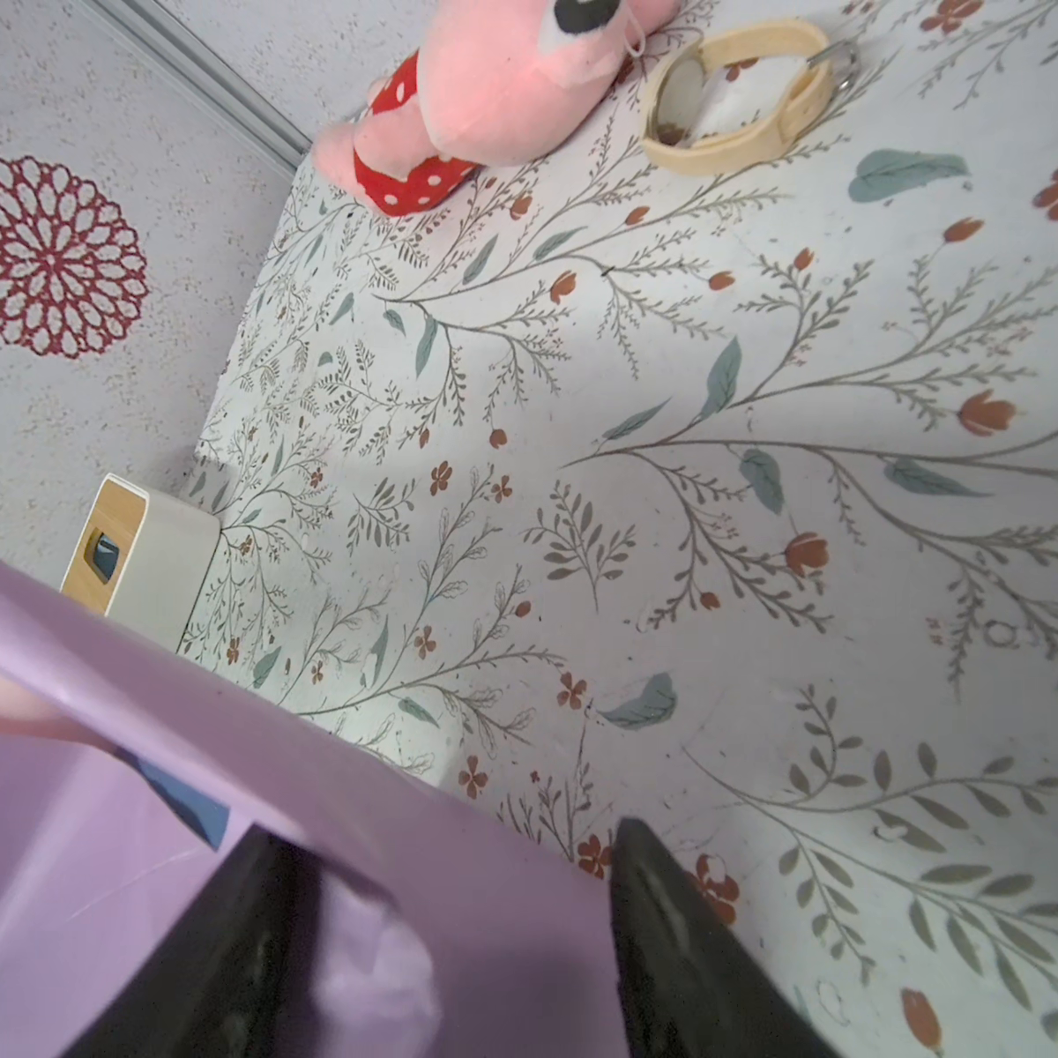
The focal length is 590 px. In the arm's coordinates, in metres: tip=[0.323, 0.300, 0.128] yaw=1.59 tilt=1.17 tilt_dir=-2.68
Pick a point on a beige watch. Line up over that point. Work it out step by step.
Beige watch: pixel (726, 152)
Going straight down, the gripper lands at: (447, 851)
Offset right in the picture ≈ 0.058 m
Offset up in the picture ≈ 0.215 m
Picture right, in the arm's axes = (cos(yaw), sin(yaw)) = (cos(1.59), sin(1.59)) = (-0.019, 1.000)
Picture up, in the arm's axes = (-sin(yaw), cos(yaw)) = (-1.000, -0.019)
Move = offset right · picture right + offset up · picture up = 0.058 · (-0.019, 1.000) + 0.215 · (-1.000, -0.019) = (-0.216, 0.054) m
New position = tip + move = (0.323, 0.300) + (-0.216, 0.054) = (0.107, 0.354) m
Distance to move = √((-0.216)² + 0.054²) = 0.223 m
Lined up to begin with (within 0.02 m)? 0.223 ≥ 0.02, so no
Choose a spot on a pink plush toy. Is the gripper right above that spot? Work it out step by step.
Pink plush toy: pixel (508, 75)
Going straight down, the gripper lands at: (447, 851)
Offset right in the picture ≈ -0.003 m
Offset up in the picture ≈ 0.288 m
Picture right, in the arm's axes = (cos(yaw), sin(yaw)) = (cos(1.59), sin(1.59)) = (-0.019, 1.000)
Picture up, in the arm's axes = (-sin(yaw), cos(yaw)) = (-1.000, -0.019)
Move = offset right · picture right + offset up · picture up = -0.003 · (-0.019, 1.000) + 0.288 · (-1.000, -0.019) = (-0.288, -0.008) m
New position = tip + move = (0.323, 0.300) + (-0.288, -0.008) = (0.035, 0.292) m
Distance to move = √((-0.288)² + (-0.008)²) = 0.288 m
Lined up (within 0.02 m)? 0.288 ≥ 0.02, so no
